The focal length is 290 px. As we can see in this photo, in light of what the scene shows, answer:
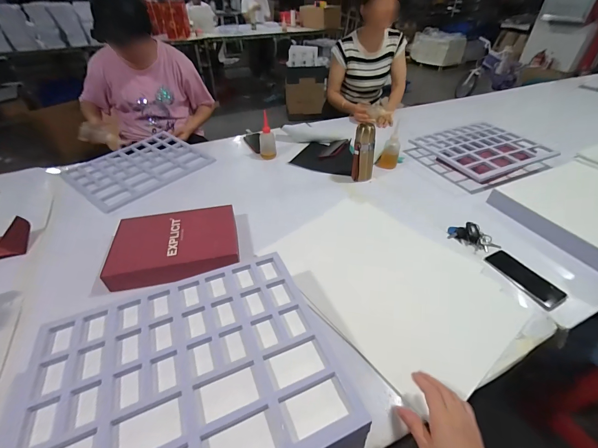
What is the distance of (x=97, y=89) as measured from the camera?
51.52 inches

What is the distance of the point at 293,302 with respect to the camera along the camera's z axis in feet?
1.726

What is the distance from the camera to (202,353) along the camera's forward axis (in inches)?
17.77

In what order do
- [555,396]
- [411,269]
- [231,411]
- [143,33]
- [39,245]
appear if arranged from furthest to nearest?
[143,33]
[555,396]
[39,245]
[411,269]
[231,411]

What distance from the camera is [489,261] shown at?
0.738m

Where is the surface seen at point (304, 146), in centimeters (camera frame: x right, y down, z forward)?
(2.6, -34.0, 125.5)

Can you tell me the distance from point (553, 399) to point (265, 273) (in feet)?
3.847

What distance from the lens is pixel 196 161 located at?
1.163 metres

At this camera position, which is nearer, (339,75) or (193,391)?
(193,391)

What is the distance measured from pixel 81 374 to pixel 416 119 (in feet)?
6.909

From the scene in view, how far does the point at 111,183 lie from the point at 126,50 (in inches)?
22.43

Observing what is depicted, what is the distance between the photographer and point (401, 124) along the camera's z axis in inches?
76.74

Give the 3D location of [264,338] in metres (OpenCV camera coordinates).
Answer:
(-0.056, 0.188, 0.469)

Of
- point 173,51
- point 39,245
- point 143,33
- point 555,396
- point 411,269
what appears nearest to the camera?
point 411,269

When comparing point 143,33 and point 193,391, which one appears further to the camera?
point 143,33

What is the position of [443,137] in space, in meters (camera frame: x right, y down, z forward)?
(0.618, -0.370, 1.229)

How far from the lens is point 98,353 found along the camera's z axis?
460 millimetres

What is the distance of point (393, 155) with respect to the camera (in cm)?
113.1

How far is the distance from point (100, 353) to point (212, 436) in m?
0.238

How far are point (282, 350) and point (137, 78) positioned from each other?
135.7 cm

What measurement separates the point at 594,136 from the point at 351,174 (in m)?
1.532

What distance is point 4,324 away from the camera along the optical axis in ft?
2.003

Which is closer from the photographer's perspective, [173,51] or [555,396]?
[555,396]
